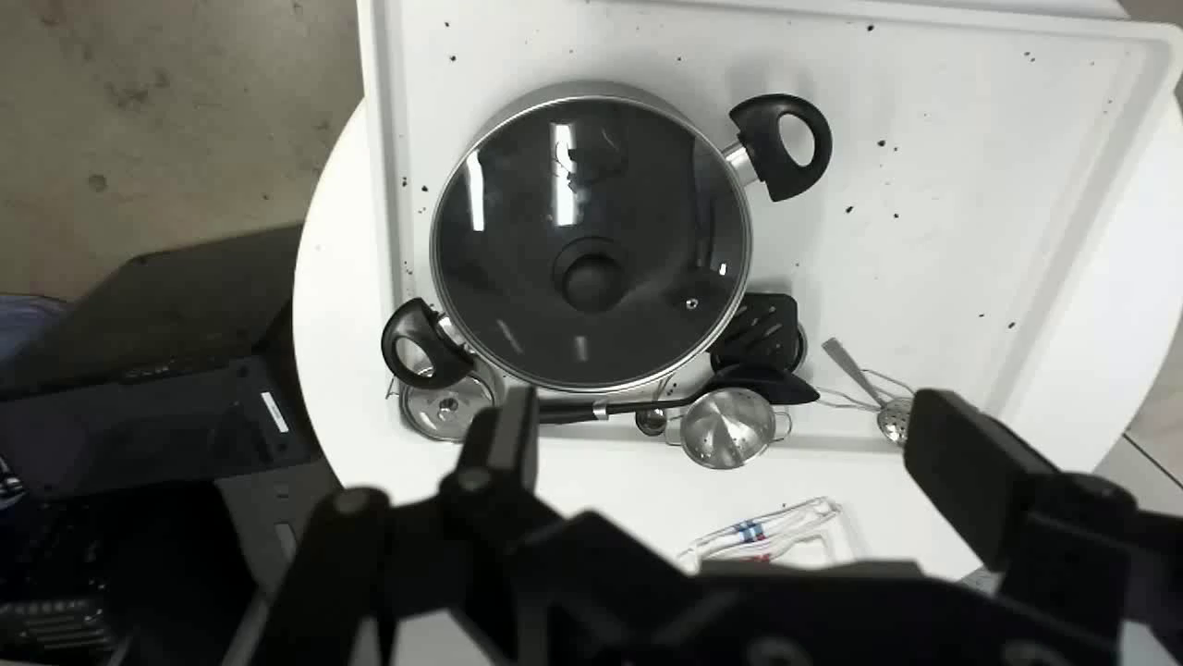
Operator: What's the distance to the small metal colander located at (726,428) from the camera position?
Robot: 68.0 cm.
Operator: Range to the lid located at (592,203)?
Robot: 51.4 cm.
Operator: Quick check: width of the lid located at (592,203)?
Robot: 24.7 cm.
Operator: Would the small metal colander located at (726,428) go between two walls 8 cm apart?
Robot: No.
